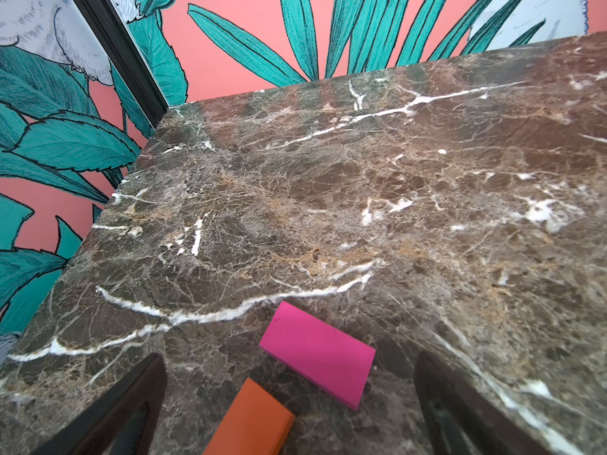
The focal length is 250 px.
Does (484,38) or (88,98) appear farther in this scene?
(484,38)

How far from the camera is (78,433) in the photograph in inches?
2.31

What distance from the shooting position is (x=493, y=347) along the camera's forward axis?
147 millimetres

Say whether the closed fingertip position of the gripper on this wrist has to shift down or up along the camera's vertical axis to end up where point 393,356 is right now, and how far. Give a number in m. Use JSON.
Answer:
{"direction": "down", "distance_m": 0.021}

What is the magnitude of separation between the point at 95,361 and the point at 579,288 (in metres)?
0.31

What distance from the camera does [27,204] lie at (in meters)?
0.24

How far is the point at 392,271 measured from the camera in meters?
0.18

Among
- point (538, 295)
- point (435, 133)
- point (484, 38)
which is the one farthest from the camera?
point (484, 38)

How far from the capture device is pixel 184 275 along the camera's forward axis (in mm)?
203

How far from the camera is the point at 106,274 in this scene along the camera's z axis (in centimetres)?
21.6

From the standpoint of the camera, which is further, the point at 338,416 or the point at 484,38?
the point at 484,38

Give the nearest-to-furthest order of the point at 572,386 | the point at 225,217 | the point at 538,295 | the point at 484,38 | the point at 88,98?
the point at 572,386
the point at 538,295
the point at 225,217
the point at 88,98
the point at 484,38

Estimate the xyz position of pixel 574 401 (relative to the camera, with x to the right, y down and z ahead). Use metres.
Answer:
(0.127, 0.076, 0.131)

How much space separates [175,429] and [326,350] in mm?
96

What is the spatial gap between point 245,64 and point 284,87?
77mm

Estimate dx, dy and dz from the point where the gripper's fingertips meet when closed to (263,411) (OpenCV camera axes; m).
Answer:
(-0.014, 0.039, 0.034)

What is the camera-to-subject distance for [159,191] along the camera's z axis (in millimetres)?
272

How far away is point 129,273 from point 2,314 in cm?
13.6

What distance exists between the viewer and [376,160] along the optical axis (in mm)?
246

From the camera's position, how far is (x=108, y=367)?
169mm

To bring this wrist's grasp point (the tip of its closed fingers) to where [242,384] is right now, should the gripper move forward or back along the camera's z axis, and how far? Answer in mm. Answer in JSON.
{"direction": "forward", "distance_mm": 56}

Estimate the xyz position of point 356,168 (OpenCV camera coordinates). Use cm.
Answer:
(4.9, -5.3, 24.5)

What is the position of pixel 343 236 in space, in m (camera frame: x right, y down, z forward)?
(0.031, 0.006, 0.202)

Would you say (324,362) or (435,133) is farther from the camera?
(435,133)

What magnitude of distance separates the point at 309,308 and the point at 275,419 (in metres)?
0.06

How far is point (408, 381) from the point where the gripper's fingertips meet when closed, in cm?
8.3

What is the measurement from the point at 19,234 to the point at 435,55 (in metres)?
0.54
